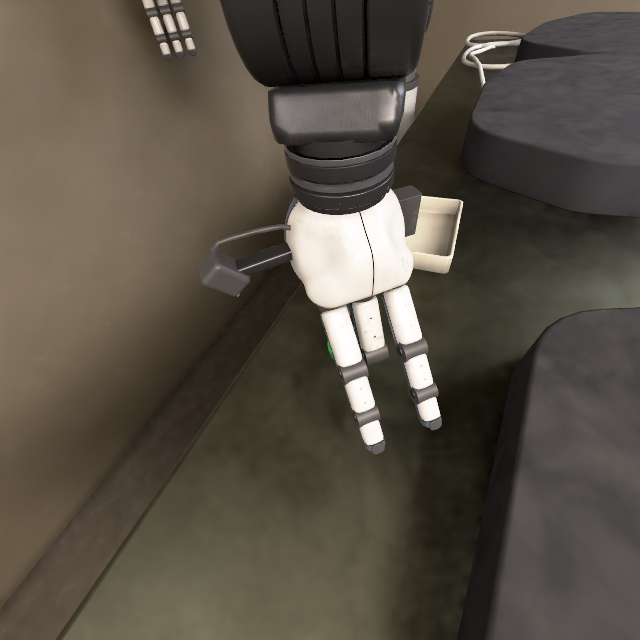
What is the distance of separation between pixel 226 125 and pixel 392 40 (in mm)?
1139

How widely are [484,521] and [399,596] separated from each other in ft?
0.242

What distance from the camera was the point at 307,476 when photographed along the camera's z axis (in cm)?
24.3

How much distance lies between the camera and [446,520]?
21.6 centimetres

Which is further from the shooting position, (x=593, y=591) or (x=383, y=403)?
(x=383, y=403)

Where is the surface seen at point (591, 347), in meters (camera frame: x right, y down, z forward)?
(0.211, 0.021, 0.235)

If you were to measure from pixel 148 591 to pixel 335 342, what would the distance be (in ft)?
0.704

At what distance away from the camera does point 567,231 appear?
39.6cm

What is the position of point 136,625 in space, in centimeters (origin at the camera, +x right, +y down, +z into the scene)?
(-12.0, 20.0, 19.8)

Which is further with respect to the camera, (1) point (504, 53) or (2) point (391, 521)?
(1) point (504, 53)

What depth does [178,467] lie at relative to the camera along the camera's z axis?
0.846 ft

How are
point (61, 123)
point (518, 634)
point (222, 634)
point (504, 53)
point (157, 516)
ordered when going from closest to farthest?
1. point (518, 634)
2. point (222, 634)
3. point (157, 516)
4. point (61, 123)
5. point (504, 53)

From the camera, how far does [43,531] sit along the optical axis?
84.8 cm

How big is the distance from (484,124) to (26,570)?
1501mm

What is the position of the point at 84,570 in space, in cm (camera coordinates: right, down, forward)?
(-65.1, 69.2, 83.5)

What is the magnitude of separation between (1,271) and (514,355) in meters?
0.907

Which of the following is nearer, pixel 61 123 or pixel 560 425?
pixel 560 425

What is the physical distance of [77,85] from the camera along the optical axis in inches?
25.28

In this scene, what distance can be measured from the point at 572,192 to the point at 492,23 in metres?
2.047

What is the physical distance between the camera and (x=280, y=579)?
205 millimetres

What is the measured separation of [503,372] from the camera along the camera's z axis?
282mm

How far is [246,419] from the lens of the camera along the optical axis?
278mm

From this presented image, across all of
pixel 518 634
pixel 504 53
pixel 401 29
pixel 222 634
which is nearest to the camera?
pixel 401 29
